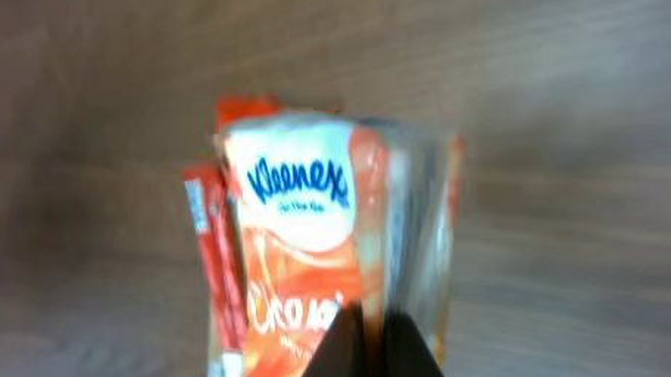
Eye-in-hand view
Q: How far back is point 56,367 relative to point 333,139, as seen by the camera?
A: ~39.1 centimetres
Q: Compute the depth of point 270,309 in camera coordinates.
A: ~10.2 centimetres
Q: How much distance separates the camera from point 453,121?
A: ~28.3 centimetres
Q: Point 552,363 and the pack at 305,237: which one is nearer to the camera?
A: the pack at 305,237
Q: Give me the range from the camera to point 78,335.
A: ~45.9 centimetres
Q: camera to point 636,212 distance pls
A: ~24.3 centimetres
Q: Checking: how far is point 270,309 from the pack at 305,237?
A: ~1.9 centimetres
